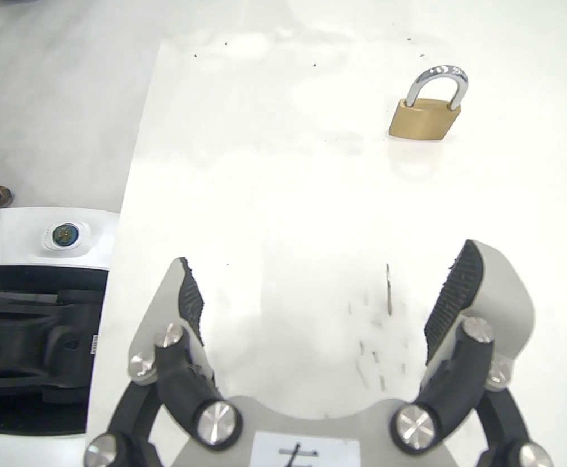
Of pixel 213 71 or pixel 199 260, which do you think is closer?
pixel 199 260

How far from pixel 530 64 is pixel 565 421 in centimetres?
30.0

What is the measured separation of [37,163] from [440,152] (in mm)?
1487

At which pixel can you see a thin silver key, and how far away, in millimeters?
(389, 289), 176 millimeters

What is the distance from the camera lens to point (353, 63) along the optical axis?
0.246 meters

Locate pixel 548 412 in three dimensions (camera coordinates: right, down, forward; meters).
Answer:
(0.166, 0.112, 0.138)

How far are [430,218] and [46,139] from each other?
1526 mm

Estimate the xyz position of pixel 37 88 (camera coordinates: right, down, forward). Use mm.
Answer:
(-1164, -684, 1257)

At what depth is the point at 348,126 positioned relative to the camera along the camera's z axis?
22.4 cm

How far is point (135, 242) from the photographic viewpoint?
217 millimetres

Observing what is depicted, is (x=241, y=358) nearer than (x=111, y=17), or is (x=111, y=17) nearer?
(x=241, y=358)

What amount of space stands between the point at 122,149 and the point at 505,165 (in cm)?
129.0

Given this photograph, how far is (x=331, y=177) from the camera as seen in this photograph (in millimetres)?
210

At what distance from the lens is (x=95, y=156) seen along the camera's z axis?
112.8 centimetres

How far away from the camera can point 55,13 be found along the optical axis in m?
1.496

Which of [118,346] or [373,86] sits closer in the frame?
[118,346]

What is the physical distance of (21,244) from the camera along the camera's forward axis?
1.879 feet

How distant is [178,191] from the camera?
0.226 meters
